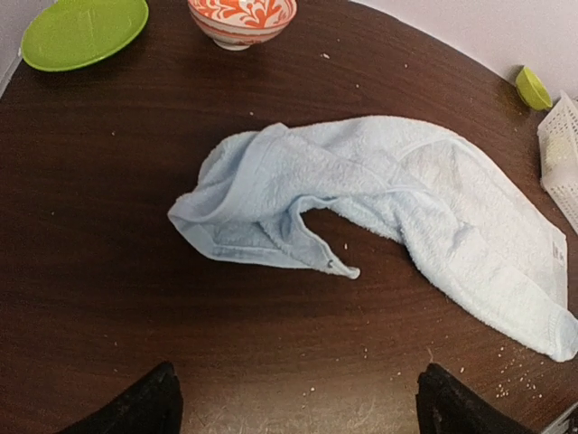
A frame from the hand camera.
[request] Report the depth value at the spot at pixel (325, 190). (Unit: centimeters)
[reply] About 22.1cm.
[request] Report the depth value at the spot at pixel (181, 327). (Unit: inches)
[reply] About 8.1in.
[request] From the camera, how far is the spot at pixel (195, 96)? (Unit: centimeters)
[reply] About 26.1cm.
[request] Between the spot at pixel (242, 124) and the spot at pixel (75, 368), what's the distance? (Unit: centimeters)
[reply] About 25.1cm.
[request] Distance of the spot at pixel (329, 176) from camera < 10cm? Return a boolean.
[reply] False
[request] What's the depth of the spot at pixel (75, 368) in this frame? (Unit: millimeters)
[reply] About 167mm.
